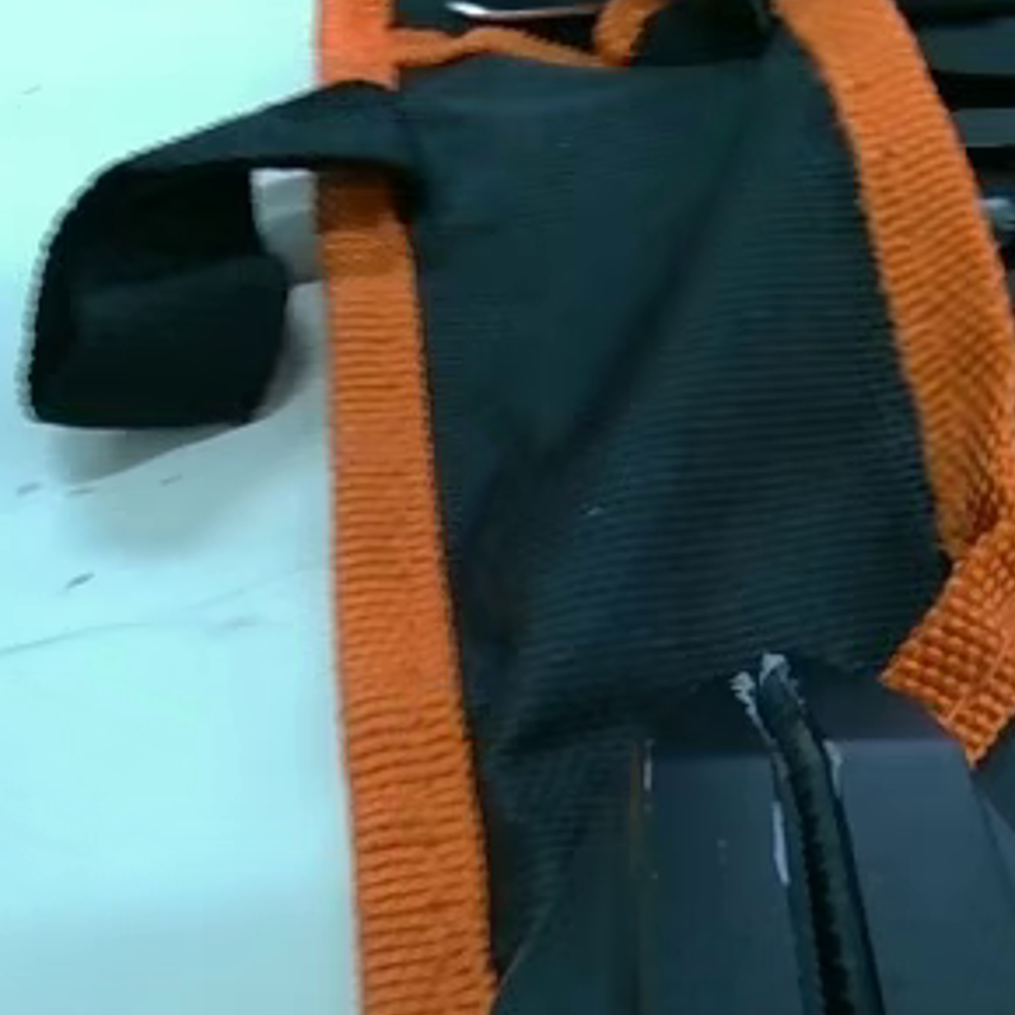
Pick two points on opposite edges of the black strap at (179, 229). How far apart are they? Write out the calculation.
Actual span ~ 2.0 cm
Opposite edges: (98, 175), (284, 300)
Span in pixels = sqrt((284 - 98)**2 + (300 - 175)**2) = 224 px
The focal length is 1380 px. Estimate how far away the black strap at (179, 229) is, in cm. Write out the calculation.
Depth = focal length * actual span / span in pixels = 1380 * 2.0 / 224 = 12.3 cm
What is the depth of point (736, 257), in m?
0.128
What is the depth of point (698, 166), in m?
0.142
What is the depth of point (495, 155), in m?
0.144
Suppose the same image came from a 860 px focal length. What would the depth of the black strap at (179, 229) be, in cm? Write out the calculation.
Depth = focal length * actual span / span in pixels = 860 * 2.0 / 224 = 7.7 cm
